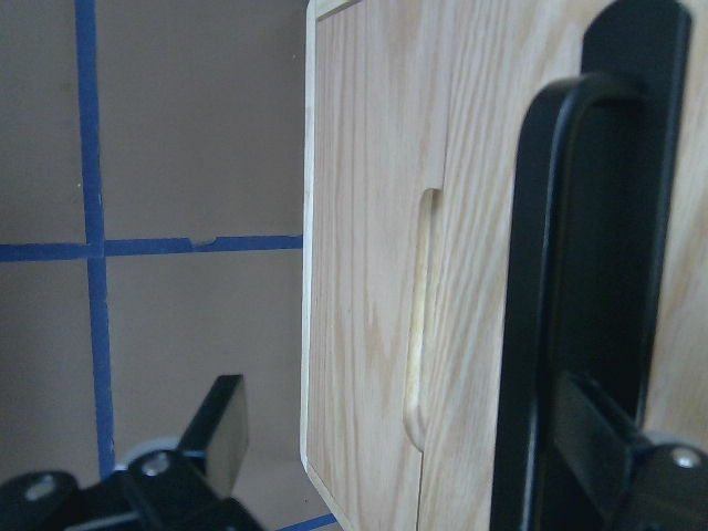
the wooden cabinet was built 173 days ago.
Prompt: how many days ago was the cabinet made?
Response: it was made 173 days ago.

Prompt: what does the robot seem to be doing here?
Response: it looks like it's reaching for a handle to open a wooden door or drawer.

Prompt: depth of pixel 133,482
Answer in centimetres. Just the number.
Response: 9.5

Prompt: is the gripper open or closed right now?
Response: it's open

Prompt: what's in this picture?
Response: a close view of light wooden panels with a black handle on one of them, next to a brown surface marked with blue tape, with dark gripper fingers at the bottom.

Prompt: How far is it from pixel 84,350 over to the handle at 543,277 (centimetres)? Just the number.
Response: 28.6

